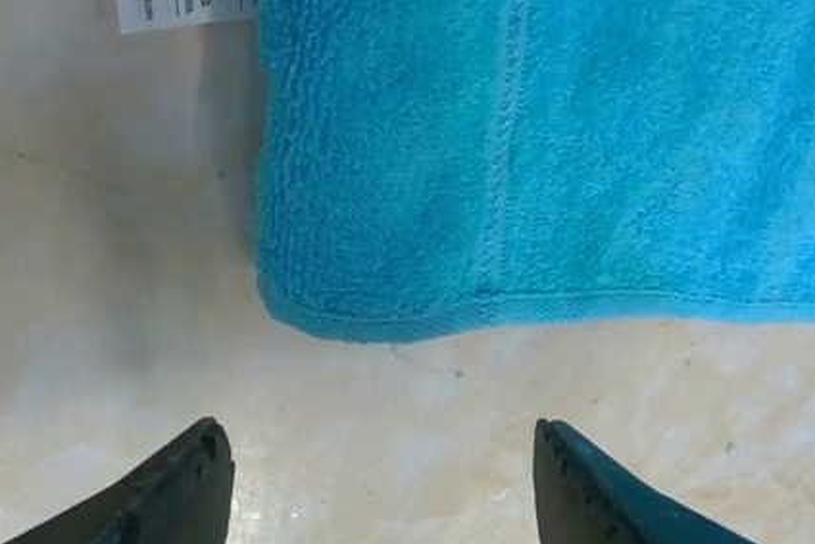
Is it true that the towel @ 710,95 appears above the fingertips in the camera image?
Yes
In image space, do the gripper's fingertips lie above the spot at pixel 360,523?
Yes
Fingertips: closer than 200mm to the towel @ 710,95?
Yes
